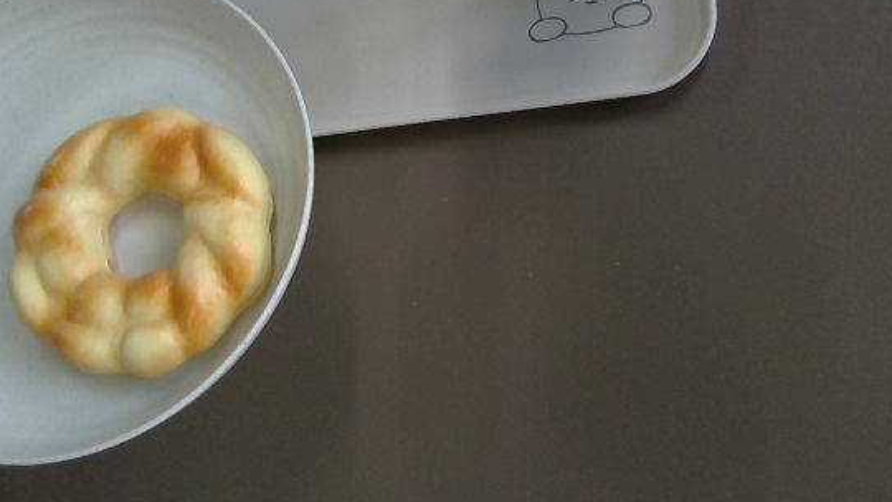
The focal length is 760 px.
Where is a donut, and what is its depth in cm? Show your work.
Position in the image: (114, 322)
Edges: (48, 340), (235, 137)
Size in the image = √((235 − 48)² + (340 − 137)²) = 276 px
Actual size ≈ 9.9 cm
Distance from the camera = focal length × actual size ÷ size in the image = 760 × 9.9 ÷ 276 = 27.3 cm
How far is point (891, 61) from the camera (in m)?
0.321
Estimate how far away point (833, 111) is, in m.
0.327
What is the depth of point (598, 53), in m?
0.366
